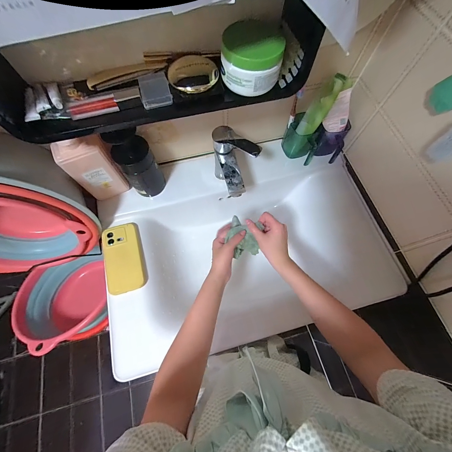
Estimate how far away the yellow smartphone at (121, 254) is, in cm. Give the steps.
Edge pixels: (117, 225), (129, 292)
Real size across the view ≈ 16.7 cm
Apparent size = √((129 − 117)² + (292 − 225)²) = 68 px
Focal length ≈ 220 px
Depth = focal length × real size ÷ apparent size = 220 × 16.7 ÷ 68 = 54.0 cm
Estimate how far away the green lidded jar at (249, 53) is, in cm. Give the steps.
Edge pixels: (253, 18), (253, 97)
Real size across the view ≈ 11.7 cm
Apparent size = 97 − 18 = 79 px
Depth = focal length × real size ÷ apparent size = 220 × 11.7 ÷ 79 = 32.6 cm
